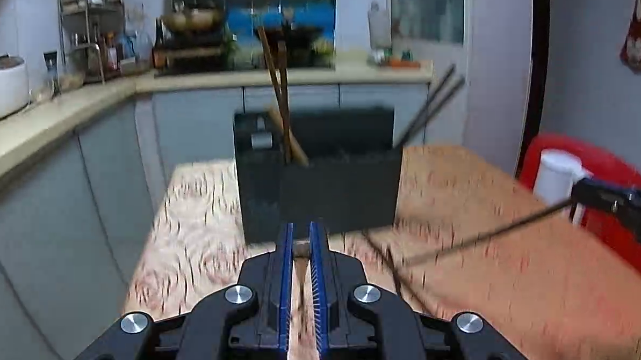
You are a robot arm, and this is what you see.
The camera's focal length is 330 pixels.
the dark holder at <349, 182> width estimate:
0.20m
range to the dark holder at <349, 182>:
0.41m
